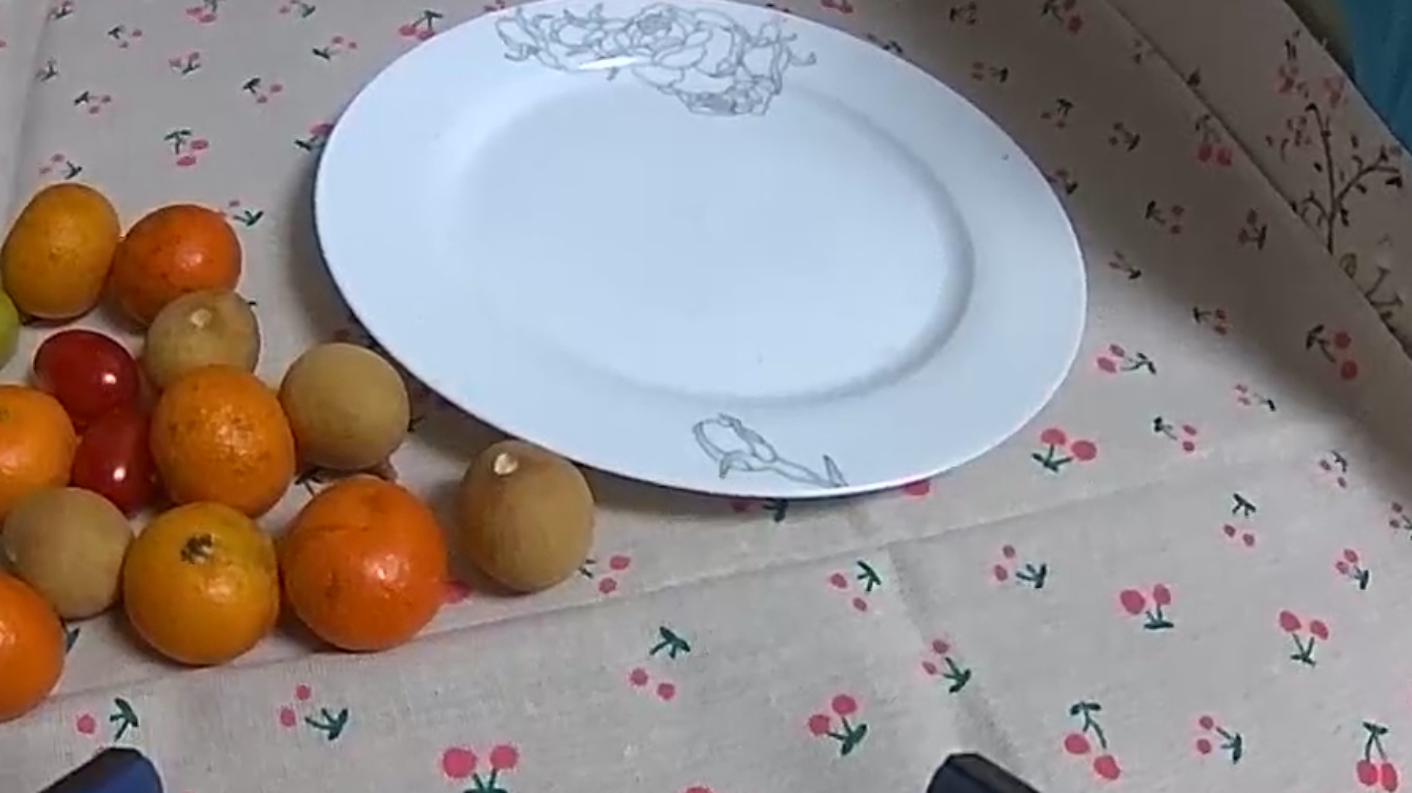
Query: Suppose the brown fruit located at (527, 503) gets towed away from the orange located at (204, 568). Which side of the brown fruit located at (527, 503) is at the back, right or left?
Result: Left
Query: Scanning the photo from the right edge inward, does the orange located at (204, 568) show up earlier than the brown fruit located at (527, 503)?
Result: No
